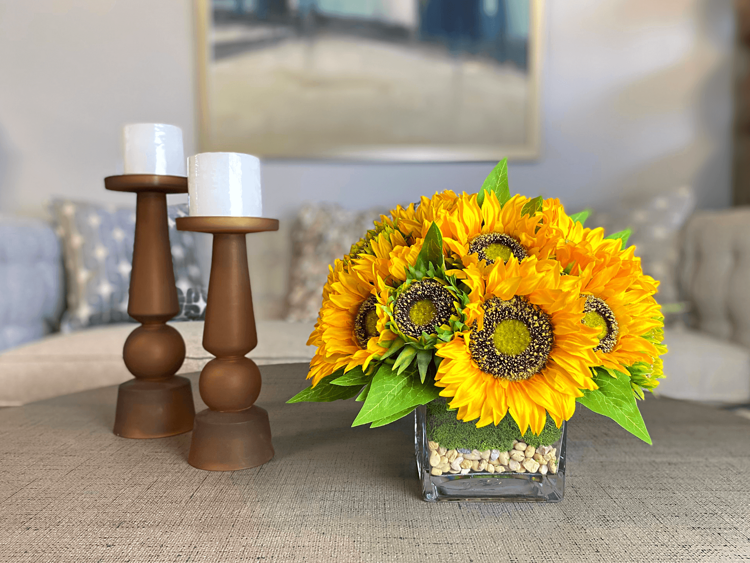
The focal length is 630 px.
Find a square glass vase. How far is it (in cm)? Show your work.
Location: (485, 477)
Edges: (417, 462), (564, 482)
Apparent size = sqrt((564 - 417)**2 + (482 - 462)**2) = 148 px
Physical size ~ 13.6 cm
Distance from the camera = focal length * physical size / apparent size = 630 * 13.6 / 148 = 57.9 cm
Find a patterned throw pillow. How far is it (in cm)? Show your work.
Location: (113, 262)
Edges: (64, 247), (205, 290)
Apparent size = sqrt((205 - 64)**2 + (290 - 247)**2) = 147 px
Physical size ~ 45.0 cm
Distance from the camera = focal length * physical size / apparent size = 630 * 45.0 / 147 = 192.9 cm
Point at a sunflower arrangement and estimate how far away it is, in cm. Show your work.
Location: (490, 316)
Edges: (319, 316), (661, 319)
Apparent size = sqrt((661 - 319)**2 + (319 - 316)**2) = 342 px
Physical size ~ 30.1 cm
Distance from the camera = focal length * physical size / apparent size = 630 * 30.1 / 342 = 55.4 cm
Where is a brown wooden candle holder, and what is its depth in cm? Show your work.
Location: (151, 309)
Edges: (149, 174), (156, 435)
Apparent size = sqrt((156 - 149)**2 + (435 - 174)**2) = 261 px
Physical size ~ 31.7 cm
Distance from the camera = focal length * physical size / apparent size = 630 * 31.7 / 261 = 76.5 cm
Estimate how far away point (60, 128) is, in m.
2.438
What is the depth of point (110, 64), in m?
2.432
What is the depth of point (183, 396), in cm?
75.7
